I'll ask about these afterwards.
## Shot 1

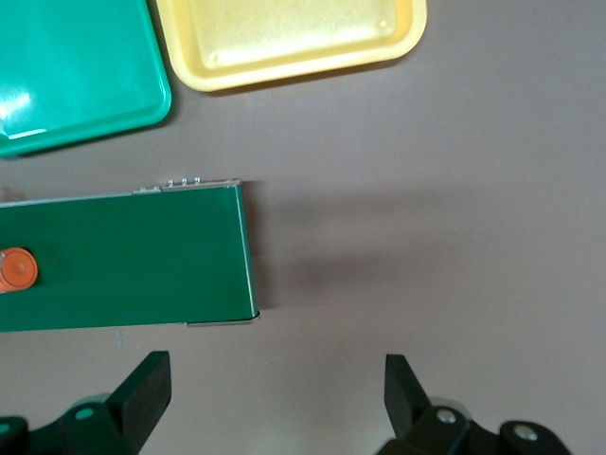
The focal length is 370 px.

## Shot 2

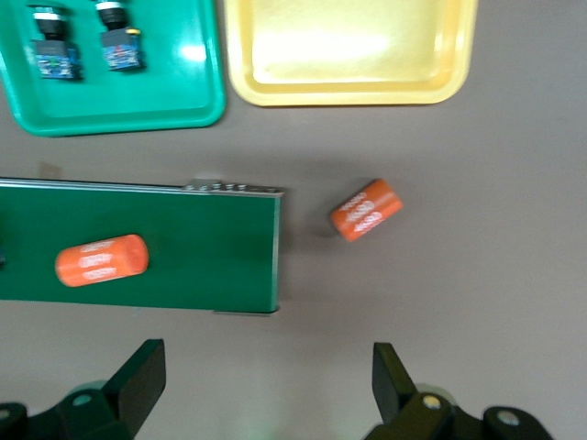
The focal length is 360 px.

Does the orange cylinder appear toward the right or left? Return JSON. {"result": "left"}
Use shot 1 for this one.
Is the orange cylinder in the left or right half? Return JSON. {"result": "left"}
